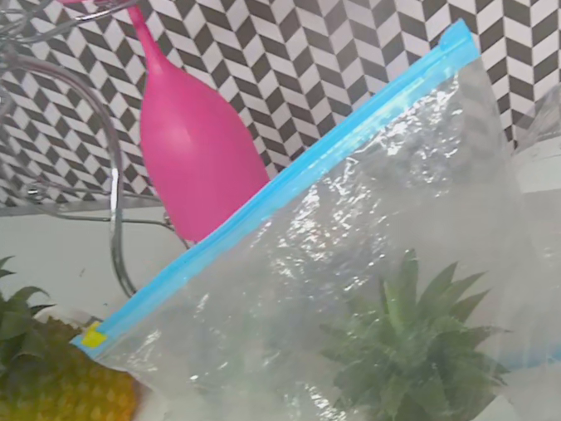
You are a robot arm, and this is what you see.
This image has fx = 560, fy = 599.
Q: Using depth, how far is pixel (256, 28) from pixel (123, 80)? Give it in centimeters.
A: Approx. 19.0 cm.
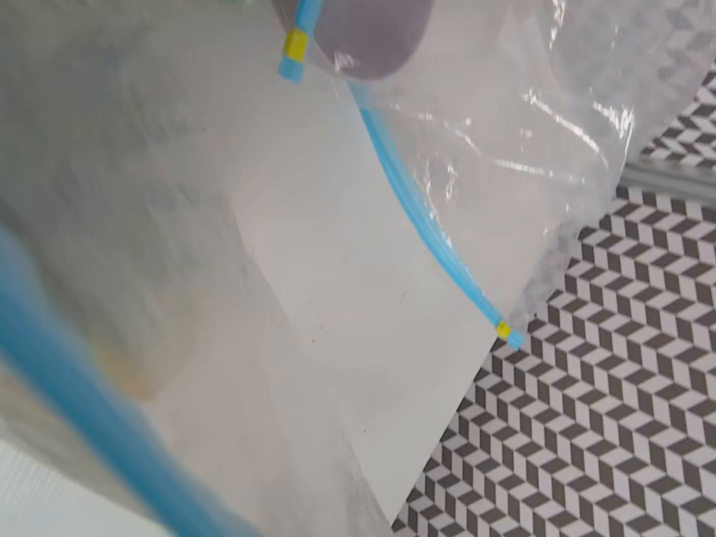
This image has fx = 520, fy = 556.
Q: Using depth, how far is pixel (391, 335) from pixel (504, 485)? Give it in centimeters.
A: Approx. 31.7 cm.
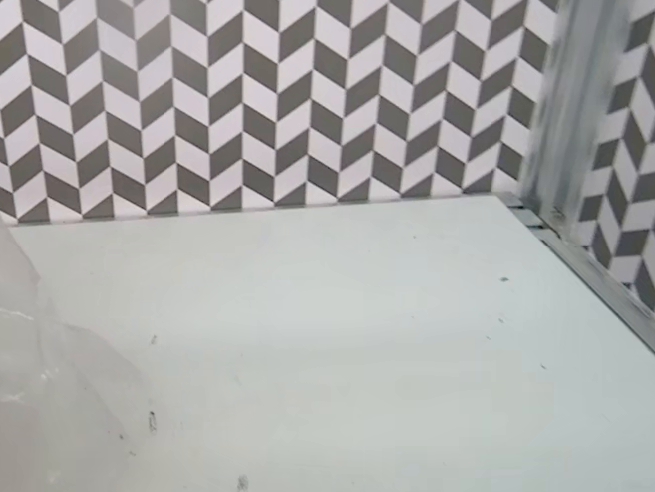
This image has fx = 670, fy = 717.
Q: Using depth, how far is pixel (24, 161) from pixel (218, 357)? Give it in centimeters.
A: Approx. 21.7 cm.
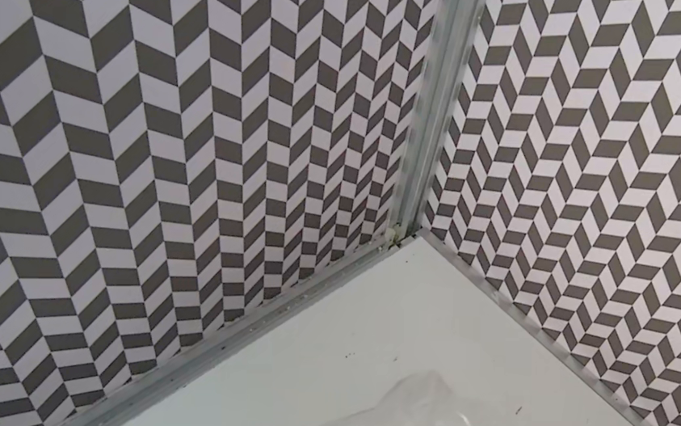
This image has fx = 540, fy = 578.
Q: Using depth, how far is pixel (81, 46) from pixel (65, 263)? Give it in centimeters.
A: Approx. 14.4 cm.
